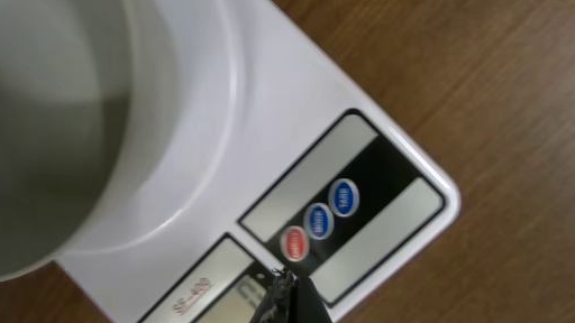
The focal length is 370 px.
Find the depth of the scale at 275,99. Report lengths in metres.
0.144
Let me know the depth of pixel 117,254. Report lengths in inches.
6.5
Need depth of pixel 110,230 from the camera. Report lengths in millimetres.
146
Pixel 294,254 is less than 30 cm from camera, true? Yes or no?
Yes.
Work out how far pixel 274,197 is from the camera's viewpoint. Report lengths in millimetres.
150
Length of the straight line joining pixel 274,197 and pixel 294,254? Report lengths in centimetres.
2.6
